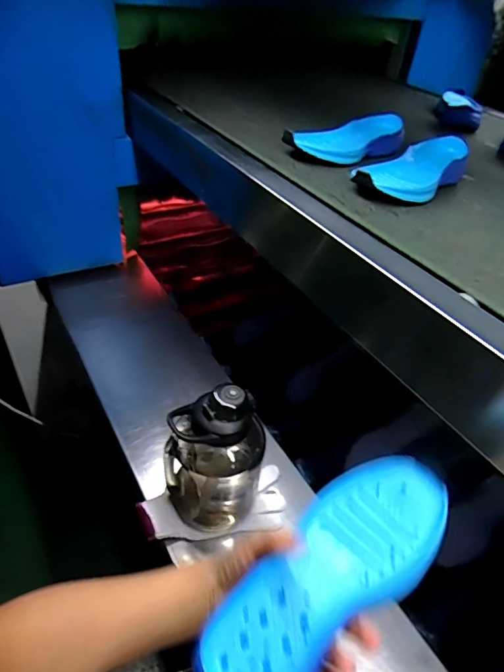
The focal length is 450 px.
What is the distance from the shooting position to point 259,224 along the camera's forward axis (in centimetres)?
152.6

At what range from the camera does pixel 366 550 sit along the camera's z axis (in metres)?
0.356

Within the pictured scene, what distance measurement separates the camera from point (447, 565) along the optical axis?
2.150 ft

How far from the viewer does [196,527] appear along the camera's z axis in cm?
61.1

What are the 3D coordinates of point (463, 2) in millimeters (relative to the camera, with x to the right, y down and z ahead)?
(545, -860, 1161)

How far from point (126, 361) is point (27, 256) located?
365mm

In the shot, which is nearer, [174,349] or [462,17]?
[174,349]

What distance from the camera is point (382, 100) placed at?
4.220 ft

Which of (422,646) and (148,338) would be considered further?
(148,338)

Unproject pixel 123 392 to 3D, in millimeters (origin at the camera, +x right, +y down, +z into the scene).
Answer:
(-228, 100, 798)

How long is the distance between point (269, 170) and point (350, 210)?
5.65 inches

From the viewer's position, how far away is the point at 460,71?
1.273 metres

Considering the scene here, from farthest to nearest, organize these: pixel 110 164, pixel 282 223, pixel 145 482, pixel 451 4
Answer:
1. pixel 282 223
2. pixel 451 4
3. pixel 110 164
4. pixel 145 482

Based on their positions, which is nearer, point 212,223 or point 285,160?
point 285,160

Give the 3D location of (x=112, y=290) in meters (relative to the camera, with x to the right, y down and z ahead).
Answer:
(-0.297, -0.097, 0.960)

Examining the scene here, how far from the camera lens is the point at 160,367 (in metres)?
0.901

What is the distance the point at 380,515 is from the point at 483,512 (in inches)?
16.29

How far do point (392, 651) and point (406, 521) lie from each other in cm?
29.0

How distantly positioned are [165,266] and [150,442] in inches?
23.08

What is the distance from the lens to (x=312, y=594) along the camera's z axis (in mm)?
333

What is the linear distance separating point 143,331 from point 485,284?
0.678 metres

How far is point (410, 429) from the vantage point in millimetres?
792

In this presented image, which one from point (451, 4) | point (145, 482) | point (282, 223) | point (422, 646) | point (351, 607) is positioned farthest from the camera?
point (282, 223)
